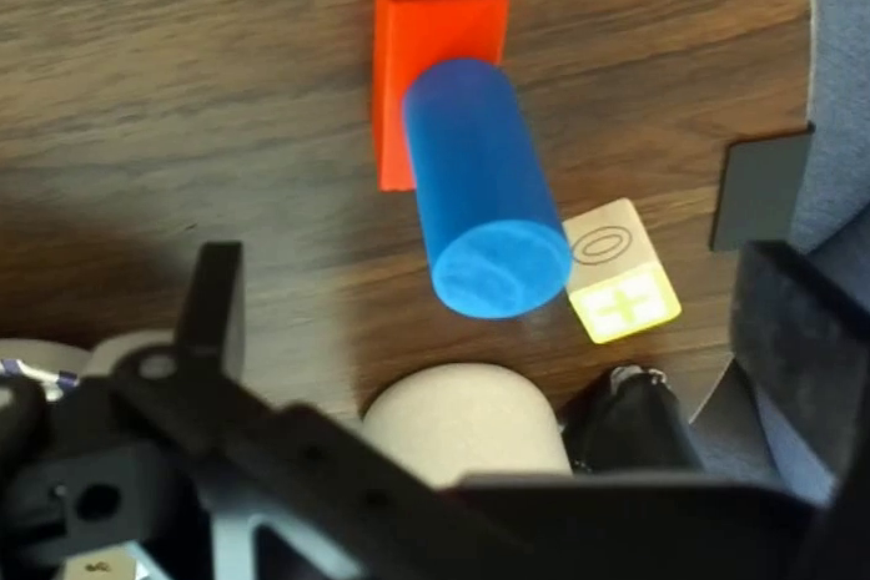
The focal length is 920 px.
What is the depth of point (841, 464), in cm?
12.9
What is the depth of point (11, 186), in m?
0.28
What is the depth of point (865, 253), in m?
1.22
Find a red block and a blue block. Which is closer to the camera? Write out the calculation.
Red block: pixel (442, 4), depth ~ 21.4 cm
Blue block: pixel (486, 203), depth ~ 18.5 cm
Compare the depths: 18.5 < 21.4
Closer to the camera: blue block
